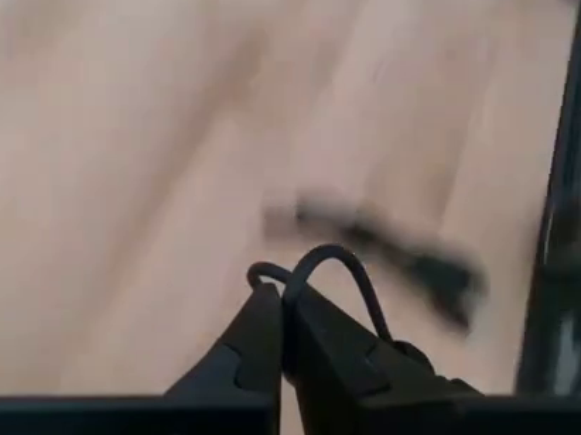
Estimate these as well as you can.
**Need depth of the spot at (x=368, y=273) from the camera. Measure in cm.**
23.1

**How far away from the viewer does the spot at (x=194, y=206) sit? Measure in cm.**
22.2

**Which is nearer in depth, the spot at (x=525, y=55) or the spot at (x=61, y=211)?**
spot at (x=61, y=211)

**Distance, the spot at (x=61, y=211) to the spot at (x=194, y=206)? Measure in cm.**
6.2

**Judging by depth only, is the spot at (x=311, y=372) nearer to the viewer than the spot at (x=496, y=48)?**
Yes

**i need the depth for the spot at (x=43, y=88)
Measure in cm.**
22.5

